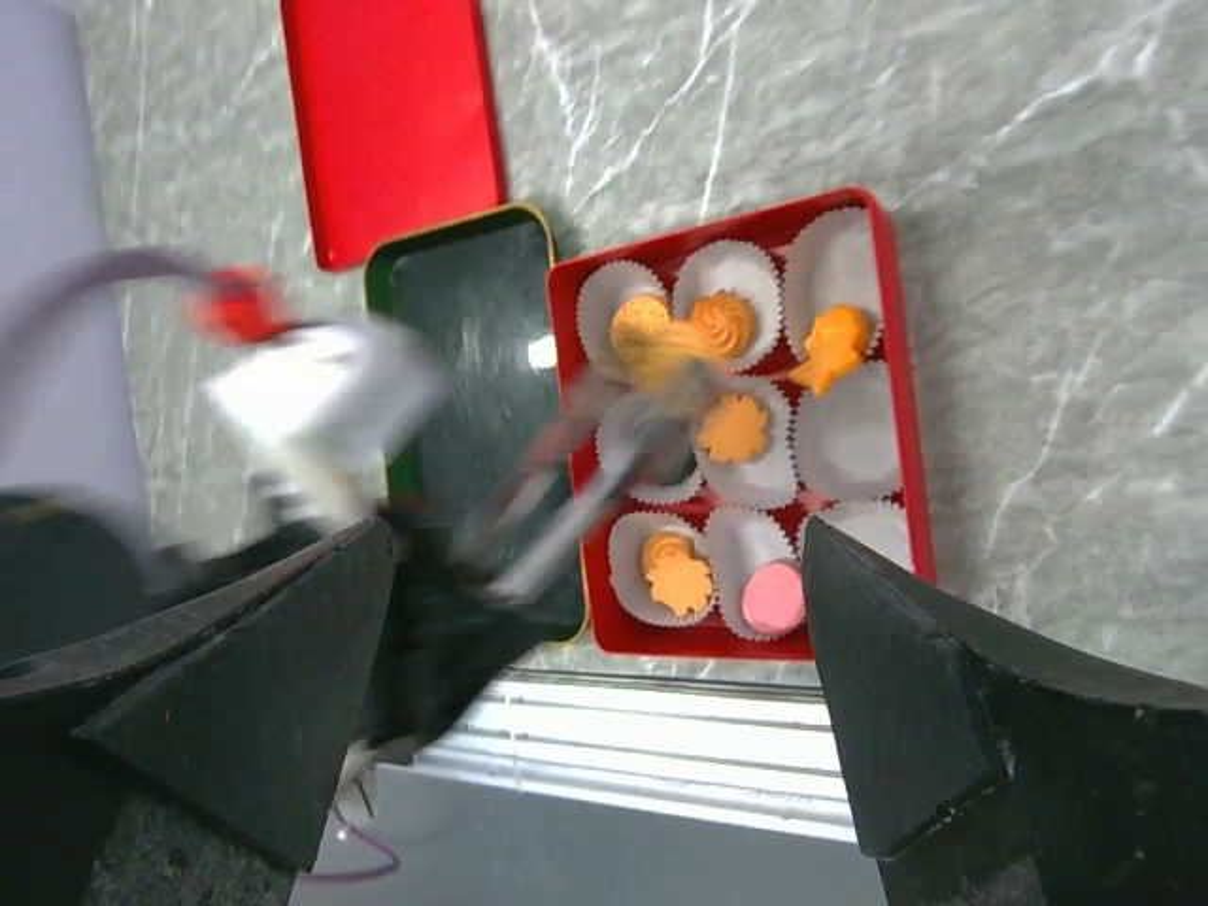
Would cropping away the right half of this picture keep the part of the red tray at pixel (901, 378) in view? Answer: no
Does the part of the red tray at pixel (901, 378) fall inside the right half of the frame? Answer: yes
